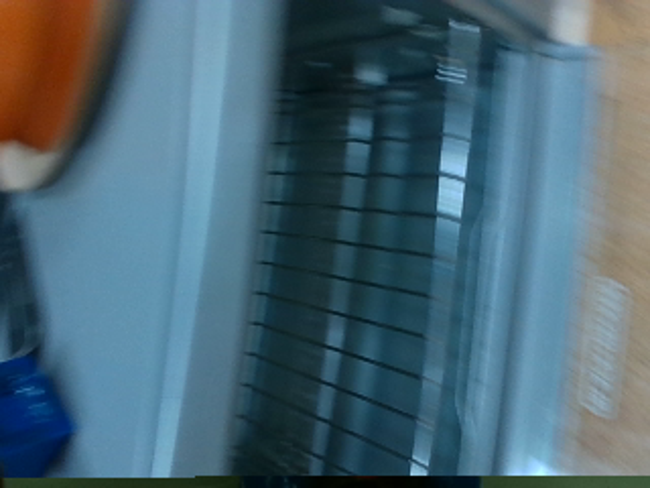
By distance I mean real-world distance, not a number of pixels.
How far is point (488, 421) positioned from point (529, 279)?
73mm

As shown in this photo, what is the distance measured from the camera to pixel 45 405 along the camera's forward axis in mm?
264

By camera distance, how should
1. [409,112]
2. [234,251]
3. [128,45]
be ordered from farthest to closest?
[409,112]
[128,45]
[234,251]

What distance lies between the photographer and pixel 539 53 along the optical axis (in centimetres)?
31.7

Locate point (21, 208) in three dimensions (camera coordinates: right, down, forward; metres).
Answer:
(-0.167, -0.018, 0.332)

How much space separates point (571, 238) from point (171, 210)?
0.638 ft

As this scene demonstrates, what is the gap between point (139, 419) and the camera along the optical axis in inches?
8.95

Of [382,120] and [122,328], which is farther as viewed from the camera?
[382,120]

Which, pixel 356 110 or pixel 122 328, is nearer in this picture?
pixel 122 328

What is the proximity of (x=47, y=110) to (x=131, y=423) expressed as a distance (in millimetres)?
127

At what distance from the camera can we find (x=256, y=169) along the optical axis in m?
0.224

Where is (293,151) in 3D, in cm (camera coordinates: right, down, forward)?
(-3.2, -6.9, 46.9)

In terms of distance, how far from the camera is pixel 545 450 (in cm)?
30.3

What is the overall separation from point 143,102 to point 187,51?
0.107 feet

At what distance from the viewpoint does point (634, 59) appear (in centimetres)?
36.2

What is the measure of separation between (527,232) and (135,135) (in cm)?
19.2

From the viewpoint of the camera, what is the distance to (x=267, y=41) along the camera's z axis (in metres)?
0.229

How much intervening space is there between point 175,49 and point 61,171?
103mm

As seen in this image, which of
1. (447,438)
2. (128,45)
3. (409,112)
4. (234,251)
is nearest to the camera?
(234,251)

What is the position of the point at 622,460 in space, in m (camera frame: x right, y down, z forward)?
(0.156, 0.118, 0.341)

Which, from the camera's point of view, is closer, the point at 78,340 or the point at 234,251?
the point at 234,251

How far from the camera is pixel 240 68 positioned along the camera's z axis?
22.4 cm

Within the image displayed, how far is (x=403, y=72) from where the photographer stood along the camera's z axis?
0.373 m
